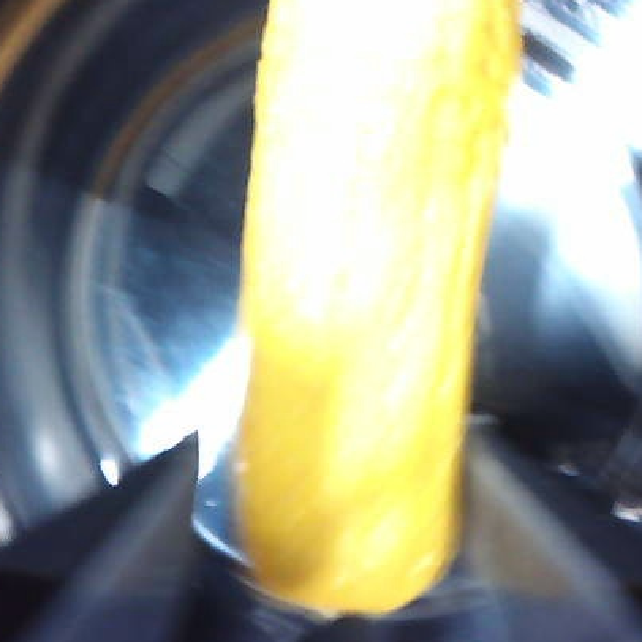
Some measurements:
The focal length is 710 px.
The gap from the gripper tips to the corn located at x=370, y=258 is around 3.9 centimetres.
